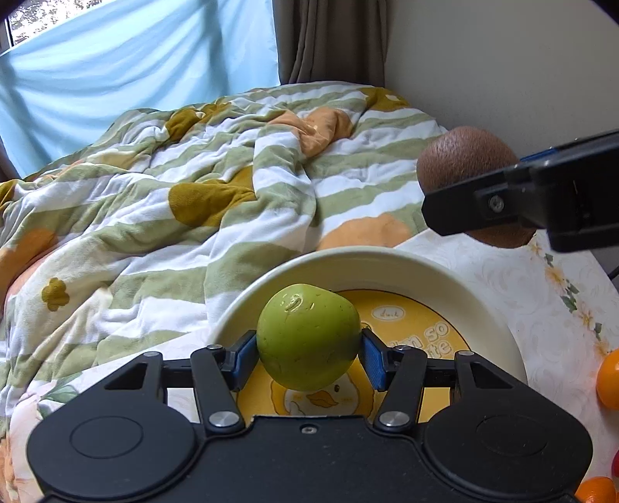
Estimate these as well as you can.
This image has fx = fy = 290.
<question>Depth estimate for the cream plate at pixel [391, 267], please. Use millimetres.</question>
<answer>around 187 millimetres</answer>
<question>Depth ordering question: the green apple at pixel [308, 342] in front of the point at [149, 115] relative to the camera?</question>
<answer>yes</answer>
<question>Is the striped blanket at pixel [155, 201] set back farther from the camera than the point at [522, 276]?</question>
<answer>yes</answer>
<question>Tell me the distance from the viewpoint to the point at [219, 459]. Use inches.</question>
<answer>around 1.9 inches</answer>
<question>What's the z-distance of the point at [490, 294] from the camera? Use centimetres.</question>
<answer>around 20.2 centimetres</answer>
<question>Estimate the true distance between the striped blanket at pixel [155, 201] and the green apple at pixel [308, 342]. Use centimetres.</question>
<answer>around 48.2 centimetres</answer>
